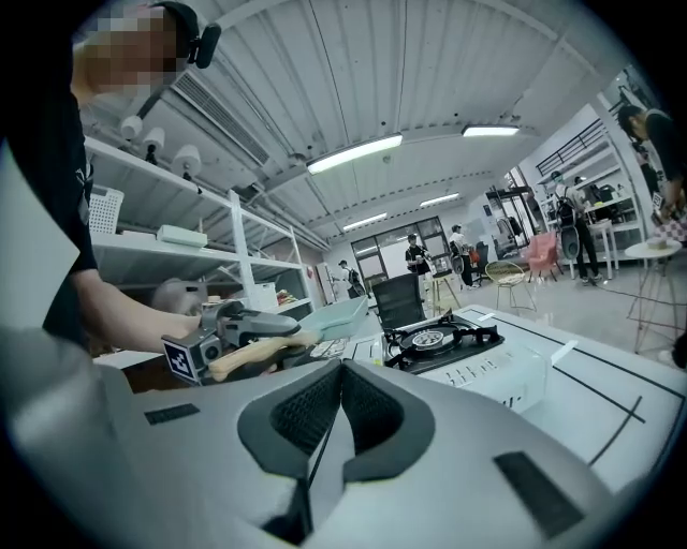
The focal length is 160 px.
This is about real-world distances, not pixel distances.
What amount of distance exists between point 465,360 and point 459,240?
4.356 m

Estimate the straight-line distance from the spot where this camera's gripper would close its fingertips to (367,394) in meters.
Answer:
0.037

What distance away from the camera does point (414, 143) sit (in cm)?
207.0

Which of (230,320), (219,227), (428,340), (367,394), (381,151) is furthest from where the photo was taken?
(381,151)

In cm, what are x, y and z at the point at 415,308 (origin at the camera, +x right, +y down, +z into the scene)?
(77.1, 31.5, 162.6)

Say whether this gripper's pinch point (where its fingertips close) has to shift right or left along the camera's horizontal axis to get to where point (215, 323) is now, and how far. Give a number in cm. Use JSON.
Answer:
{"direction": "left", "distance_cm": 16.4}

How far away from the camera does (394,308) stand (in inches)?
65.10

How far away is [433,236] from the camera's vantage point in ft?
13.729

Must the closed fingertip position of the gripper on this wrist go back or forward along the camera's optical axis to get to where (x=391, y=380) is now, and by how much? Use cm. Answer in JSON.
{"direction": "back", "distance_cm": 3.0}

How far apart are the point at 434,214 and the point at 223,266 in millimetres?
5022

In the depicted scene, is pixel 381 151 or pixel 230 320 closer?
pixel 230 320

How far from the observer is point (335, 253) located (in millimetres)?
4557

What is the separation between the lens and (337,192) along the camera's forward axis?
3104mm

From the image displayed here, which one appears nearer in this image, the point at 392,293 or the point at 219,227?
the point at 219,227

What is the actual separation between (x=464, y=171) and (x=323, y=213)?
12.133ft

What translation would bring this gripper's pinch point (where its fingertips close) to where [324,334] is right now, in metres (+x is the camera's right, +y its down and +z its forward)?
(-0.022, 0.035, 0.143)

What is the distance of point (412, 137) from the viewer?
71.26 inches

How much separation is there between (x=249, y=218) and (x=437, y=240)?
4589 millimetres

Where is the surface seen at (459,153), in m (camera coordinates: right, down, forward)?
(2.354, -2.525, 2.372)

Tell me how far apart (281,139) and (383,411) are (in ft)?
7.731

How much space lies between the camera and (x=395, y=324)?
1698 mm

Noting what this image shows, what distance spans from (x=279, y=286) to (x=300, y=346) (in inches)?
77.97

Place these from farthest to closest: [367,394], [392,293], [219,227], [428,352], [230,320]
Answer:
[392,293] → [219,227] → [428,352] → [230,320] → [367,394]

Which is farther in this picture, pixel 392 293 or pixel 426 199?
pixel 426 199

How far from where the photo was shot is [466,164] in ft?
9.001

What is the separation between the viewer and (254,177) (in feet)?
5.179

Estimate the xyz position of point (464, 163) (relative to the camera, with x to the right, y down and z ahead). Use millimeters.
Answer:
(2735, -2610, 2707)
